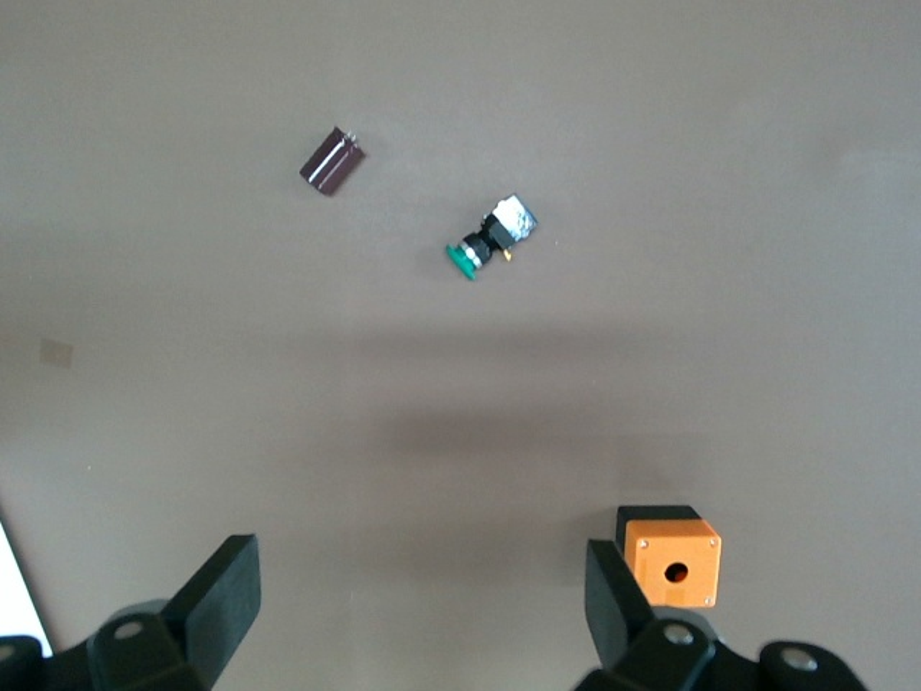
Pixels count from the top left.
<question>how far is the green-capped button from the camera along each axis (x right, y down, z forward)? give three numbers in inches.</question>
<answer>0.9, -3.6, 19.2</answer>
